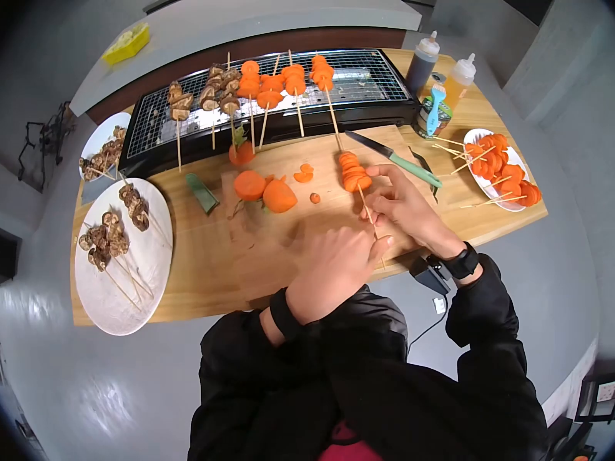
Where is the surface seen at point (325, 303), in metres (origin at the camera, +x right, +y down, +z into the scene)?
(0.018, 0.075, 0.236)

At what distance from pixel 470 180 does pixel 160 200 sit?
0.598m

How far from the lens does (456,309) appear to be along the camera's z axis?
287mm

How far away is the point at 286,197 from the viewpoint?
0.337 meters

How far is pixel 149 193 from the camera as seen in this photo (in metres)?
0.373

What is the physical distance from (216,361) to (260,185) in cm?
25.2

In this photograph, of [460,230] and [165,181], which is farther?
[165,181]

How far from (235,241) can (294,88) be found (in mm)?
275

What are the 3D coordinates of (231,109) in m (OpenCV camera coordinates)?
(-0.134, -0.208, 0.358)

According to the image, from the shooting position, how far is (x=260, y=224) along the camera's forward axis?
35.1 cm

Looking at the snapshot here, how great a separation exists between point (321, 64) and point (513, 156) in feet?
1.518

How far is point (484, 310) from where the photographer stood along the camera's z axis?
24.2 cm

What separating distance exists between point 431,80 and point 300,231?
56.2 cm

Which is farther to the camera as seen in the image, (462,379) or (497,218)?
(497,218)

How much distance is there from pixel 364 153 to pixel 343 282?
0.813 feet

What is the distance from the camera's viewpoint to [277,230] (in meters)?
0.349

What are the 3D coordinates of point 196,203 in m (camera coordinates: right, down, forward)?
(-0.195, -0.047, 0.382)

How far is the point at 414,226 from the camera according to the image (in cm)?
26.4

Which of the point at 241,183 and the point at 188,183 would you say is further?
the point at 188,183

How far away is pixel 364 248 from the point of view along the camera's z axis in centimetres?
25.1

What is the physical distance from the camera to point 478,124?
0.423 m
